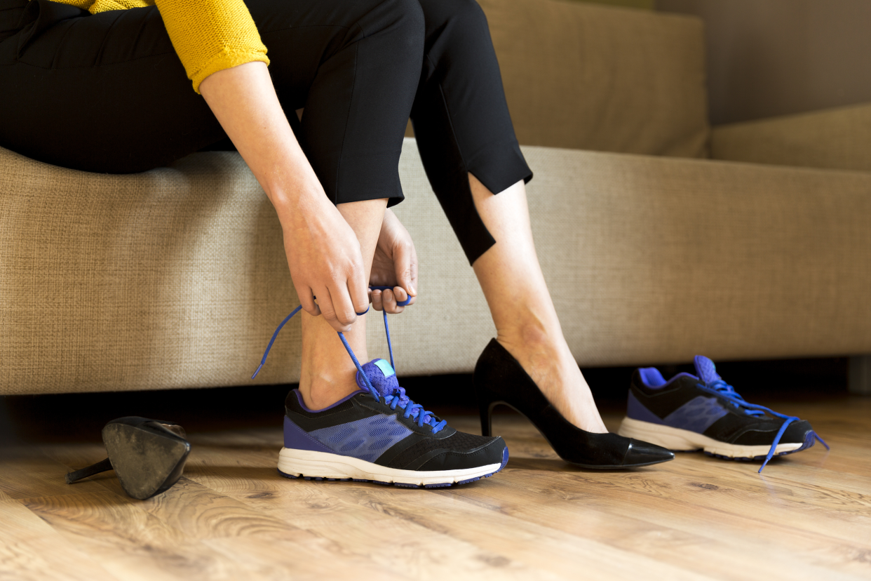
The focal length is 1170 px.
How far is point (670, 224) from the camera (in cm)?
174.1
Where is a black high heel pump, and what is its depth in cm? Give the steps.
Pixel: (550, 421)
Opposite edges: (475, 370), (666, 461)
Size in the image = sqrt((666 - 475)^2 + (461 - 370)^2) = 212 px
Real size: about 24.0 cm
Depth = focal length * real size / size in the image = 1170 * 24.0 / 212 = 132.5 cm
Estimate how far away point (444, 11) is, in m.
1.342
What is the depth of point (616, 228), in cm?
170.6
